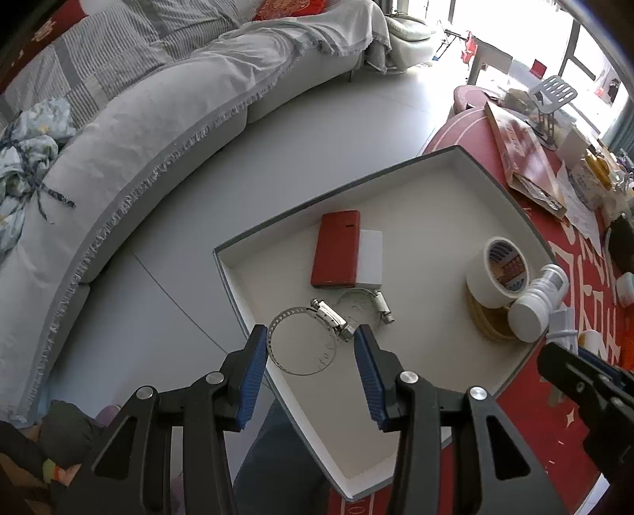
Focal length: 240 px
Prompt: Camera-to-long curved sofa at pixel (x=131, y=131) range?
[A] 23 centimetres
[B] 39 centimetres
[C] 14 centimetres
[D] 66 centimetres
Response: B

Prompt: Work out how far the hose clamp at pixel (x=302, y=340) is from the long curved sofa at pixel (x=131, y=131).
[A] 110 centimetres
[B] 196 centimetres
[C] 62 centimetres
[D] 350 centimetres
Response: C

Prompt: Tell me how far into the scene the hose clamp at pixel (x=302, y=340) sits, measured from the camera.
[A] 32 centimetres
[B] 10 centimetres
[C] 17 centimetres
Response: C

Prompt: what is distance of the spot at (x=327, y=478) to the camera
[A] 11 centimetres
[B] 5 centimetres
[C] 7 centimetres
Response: A

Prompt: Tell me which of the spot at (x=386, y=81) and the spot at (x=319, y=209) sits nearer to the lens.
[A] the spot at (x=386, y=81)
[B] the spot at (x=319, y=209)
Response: B

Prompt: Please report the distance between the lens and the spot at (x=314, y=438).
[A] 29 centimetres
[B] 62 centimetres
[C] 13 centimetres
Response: C

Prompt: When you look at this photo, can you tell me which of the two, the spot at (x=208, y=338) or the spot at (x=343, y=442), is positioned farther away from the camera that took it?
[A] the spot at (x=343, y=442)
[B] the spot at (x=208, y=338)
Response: B

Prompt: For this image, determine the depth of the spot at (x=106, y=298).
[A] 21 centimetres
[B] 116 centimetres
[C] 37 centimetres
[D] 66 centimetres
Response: D

